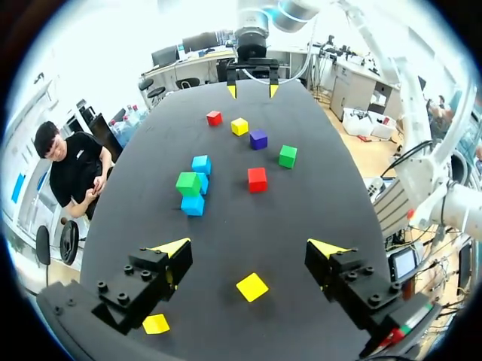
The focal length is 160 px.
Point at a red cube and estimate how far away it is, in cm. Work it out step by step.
Position in the image: (257, 174)
Endpoints: (256, 168), (258, 191)
Size in the image = √((258 − 256)² + (191 − 168)²) = 23 px
Real size ≈ 4.0 cm
Depth = focal length × real size / size in the image = 160 × 4.0 / 23 = 27.8 cm
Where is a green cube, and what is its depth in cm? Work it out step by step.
Position in the image: (288, 152)
Endpoints: (285, 166), (290, 146)
Size in the image = √((290 − 285)² + (166 − 146)²) = 21 px
Real size ≈ 4.1 cm
Depth = focal length × real size / size in the image = 160 × 4.1 / 21 = 31.2 cm
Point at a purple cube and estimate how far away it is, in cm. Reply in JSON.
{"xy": [258, 138], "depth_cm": 32.7}
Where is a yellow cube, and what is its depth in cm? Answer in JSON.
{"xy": [251, 287], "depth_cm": 17.0}
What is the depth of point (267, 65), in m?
0.314
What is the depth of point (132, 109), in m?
1.501
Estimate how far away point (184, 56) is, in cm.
193.2
